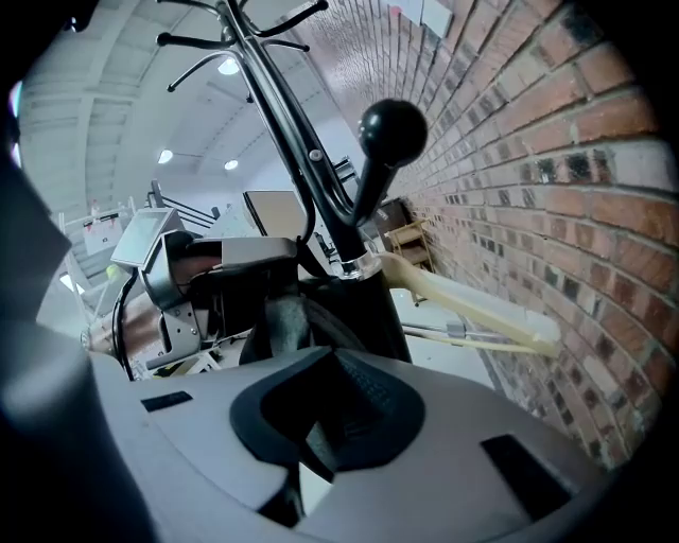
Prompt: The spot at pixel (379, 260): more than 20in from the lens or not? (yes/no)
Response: No

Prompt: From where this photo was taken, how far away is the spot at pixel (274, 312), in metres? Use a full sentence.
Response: The spot at pixel (274, 312) appears at a camera distance of 0.133m.

